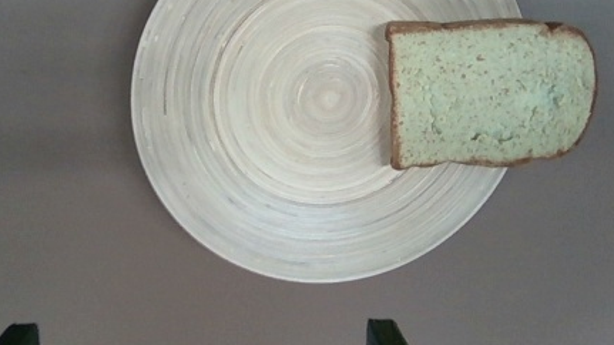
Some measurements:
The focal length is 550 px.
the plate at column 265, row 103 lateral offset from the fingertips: Right: 1.2 inches.
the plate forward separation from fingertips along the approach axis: 10.9 inches.
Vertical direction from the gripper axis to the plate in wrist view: Up.
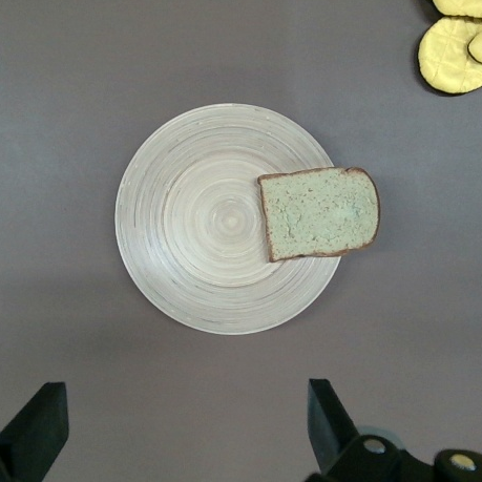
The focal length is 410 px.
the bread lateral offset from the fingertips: Right: 5.4 inches.
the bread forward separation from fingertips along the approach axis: 13.8 inches.
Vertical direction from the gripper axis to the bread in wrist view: Up.
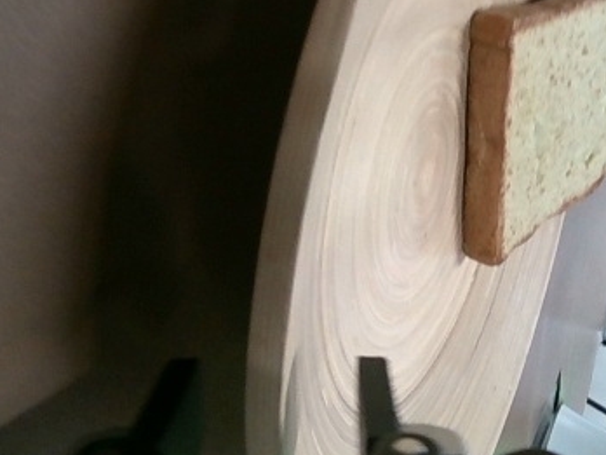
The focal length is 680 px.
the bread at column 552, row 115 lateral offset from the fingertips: Right: 4.3 inches.
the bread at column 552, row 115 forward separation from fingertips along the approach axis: 5.2 inches.
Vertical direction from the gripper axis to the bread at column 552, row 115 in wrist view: Up.
